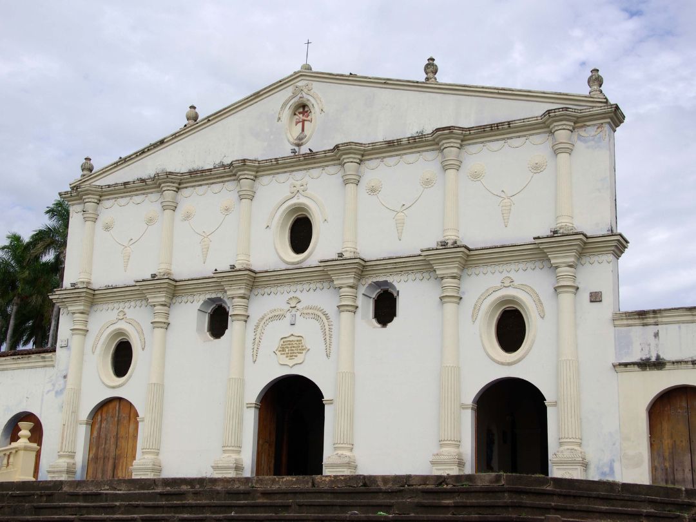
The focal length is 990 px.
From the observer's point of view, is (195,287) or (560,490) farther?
(195,287)

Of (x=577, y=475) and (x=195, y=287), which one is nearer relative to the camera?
(x=577, y=475)

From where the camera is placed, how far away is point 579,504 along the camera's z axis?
47.9ft

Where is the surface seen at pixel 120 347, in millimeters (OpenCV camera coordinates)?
(-5874, 2241, 25609)

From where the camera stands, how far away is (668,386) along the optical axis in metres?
18.9

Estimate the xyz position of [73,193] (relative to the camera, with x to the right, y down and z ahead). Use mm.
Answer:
(-7510, -1862, 27125)

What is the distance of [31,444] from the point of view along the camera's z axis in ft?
74.0

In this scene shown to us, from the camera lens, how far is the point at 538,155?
21375 mm

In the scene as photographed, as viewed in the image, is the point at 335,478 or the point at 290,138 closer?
the point at 335,478

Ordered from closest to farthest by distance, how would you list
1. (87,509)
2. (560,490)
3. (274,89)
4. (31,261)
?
(560,490) < (87,509) < (274,89) < (31,261)

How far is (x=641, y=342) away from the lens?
19.3 metres

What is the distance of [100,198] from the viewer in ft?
88.1

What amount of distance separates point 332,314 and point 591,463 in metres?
6.75

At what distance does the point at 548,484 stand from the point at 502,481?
758 mm

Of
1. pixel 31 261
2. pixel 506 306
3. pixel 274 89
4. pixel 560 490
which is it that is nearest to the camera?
pixel 560 490

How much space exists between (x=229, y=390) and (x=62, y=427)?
4946mm

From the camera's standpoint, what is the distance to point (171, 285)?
80.7 feet

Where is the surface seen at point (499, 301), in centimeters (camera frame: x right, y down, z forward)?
(322, 86, 2105)

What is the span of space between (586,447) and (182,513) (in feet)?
26.3

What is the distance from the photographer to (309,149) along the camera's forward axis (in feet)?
79.6

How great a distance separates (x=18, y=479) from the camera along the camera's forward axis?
22.3m

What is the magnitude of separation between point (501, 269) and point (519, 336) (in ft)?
4.83

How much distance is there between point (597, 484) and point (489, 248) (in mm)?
7195
